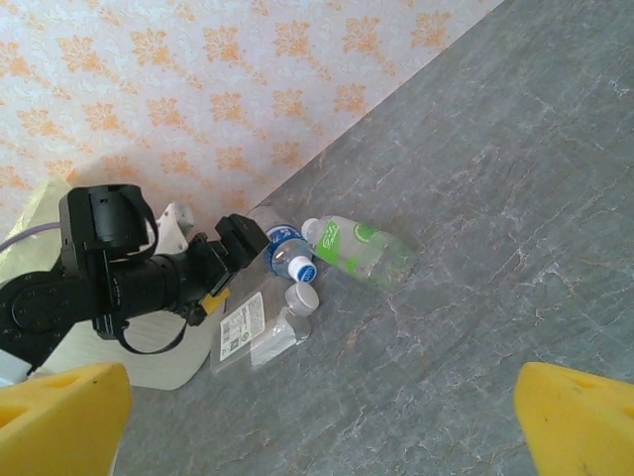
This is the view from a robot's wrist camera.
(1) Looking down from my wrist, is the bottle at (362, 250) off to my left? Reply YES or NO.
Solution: NO
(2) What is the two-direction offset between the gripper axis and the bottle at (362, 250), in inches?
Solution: 1.6 to the right; 4.5 down
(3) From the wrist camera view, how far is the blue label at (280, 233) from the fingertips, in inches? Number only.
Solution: 16.8
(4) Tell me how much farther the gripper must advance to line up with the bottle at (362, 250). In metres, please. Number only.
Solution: 0.279
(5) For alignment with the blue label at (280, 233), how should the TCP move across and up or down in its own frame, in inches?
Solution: 2.1 to the left; 6.0 down
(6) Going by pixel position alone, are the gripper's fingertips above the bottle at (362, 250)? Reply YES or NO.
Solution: NO
